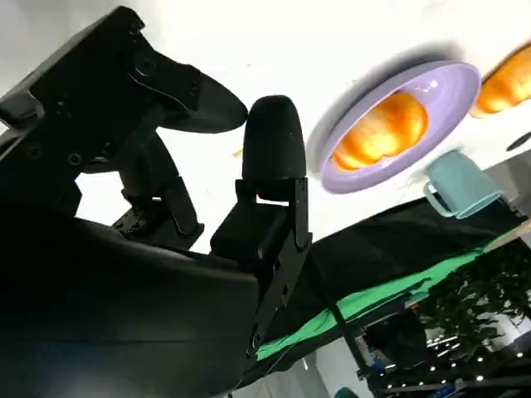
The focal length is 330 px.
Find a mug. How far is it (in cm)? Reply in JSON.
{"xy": [461, 187], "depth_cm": 50.8}
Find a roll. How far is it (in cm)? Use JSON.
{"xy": [382, 129], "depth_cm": 30.6}
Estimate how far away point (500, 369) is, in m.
4.84
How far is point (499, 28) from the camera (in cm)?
31.0
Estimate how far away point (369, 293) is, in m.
0.97
